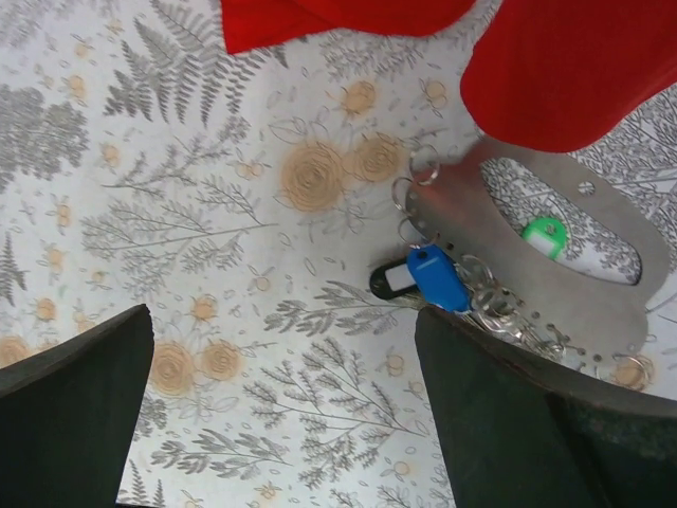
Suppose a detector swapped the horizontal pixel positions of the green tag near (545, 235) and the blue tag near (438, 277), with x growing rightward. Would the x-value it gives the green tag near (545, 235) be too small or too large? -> too small
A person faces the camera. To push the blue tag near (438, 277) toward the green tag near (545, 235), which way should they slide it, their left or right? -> left
